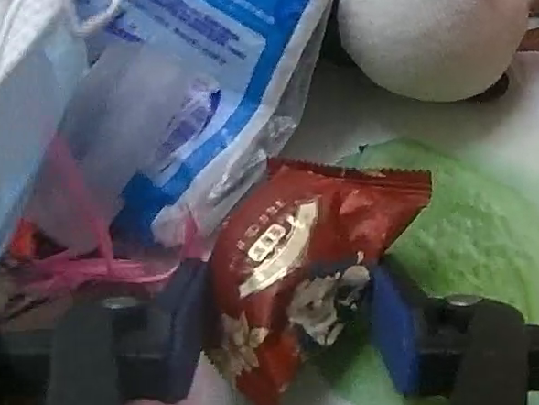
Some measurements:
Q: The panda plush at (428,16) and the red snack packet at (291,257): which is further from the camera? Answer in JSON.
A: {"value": "panda plush"}
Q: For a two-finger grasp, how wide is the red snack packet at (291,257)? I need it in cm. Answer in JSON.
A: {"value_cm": 3.2}
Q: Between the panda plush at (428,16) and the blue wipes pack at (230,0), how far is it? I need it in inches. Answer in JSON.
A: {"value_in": 2.2}
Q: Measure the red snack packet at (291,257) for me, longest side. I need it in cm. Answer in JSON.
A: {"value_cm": 5.1}
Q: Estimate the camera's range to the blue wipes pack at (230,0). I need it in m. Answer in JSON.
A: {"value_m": 0.195}
